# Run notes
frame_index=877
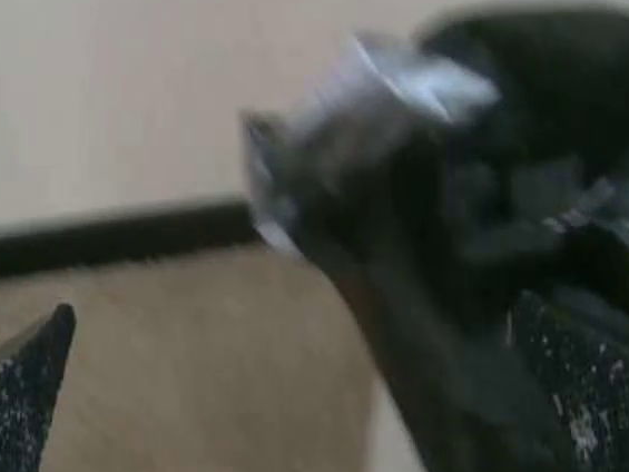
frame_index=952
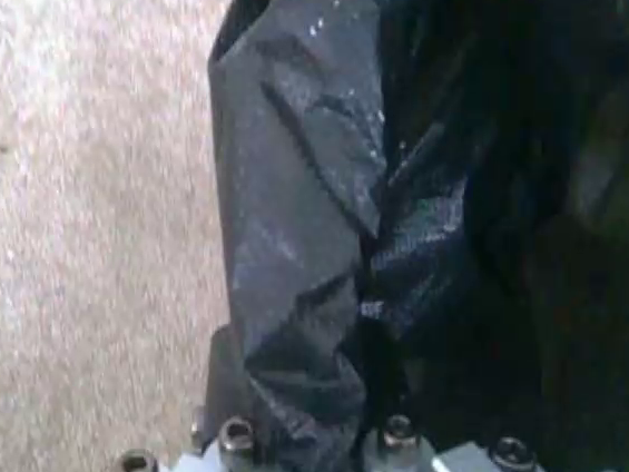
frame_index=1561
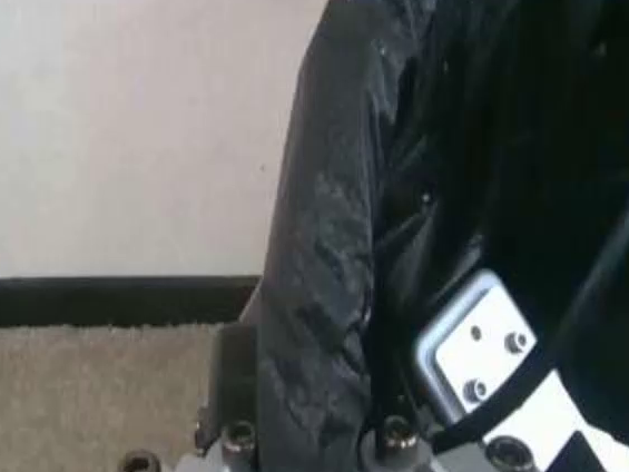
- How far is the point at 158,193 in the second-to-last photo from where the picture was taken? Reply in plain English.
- It's 15.2 inches away.
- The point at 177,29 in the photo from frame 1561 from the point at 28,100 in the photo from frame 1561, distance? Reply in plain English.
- Estimated: 5.7 inches.
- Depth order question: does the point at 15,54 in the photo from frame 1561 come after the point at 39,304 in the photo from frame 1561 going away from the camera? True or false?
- false
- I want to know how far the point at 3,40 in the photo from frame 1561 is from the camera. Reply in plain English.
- Close to 16.9 inches.
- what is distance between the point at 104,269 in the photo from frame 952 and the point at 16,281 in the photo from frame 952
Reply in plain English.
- About 2.2 inches, straight-line.
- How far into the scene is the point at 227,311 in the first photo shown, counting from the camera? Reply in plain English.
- Maybe 22.4 inches.
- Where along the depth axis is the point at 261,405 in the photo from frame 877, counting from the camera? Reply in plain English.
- I'd say 20.0 inches.
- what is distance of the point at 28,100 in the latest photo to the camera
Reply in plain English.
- That's 18.2 inches.
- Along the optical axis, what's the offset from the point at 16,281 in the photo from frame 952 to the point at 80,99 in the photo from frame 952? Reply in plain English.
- Around 2.1 inches deeper.
